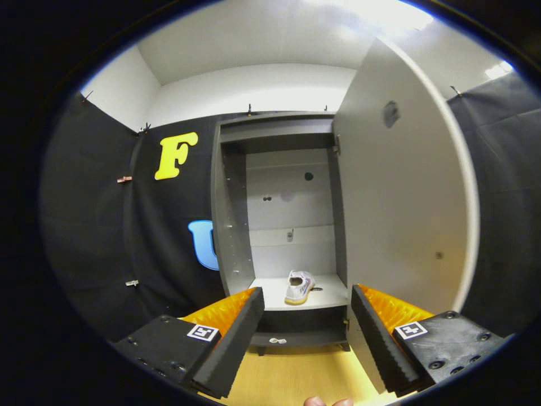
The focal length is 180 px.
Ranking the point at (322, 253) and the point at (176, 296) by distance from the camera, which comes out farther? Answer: The point at (176, 296) is farther.
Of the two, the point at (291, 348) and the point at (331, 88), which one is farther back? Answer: The point at (331, 88) is more distant.
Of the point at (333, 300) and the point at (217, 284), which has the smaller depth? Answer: The closer one is the point at (333, 300).
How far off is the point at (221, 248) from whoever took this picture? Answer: Somewhere near 48.6 cm.
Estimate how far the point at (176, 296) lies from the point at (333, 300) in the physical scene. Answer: approx 88.5 cm
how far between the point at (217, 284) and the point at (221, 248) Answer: Around 50.1 cm, point to point.
